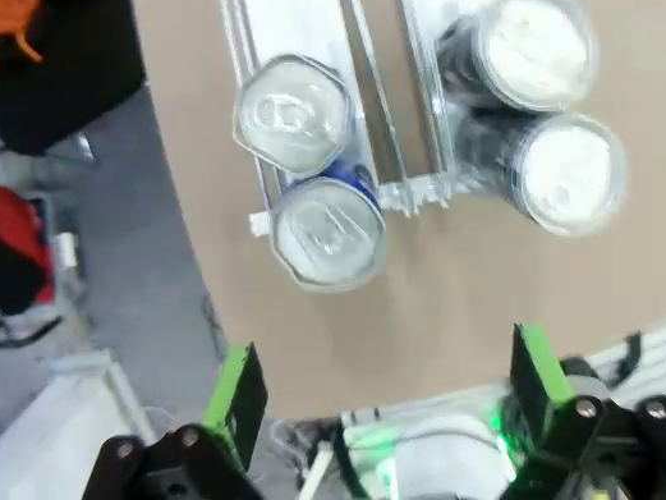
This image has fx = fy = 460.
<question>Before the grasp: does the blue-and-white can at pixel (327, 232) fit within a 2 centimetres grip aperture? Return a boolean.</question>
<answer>false</answer>
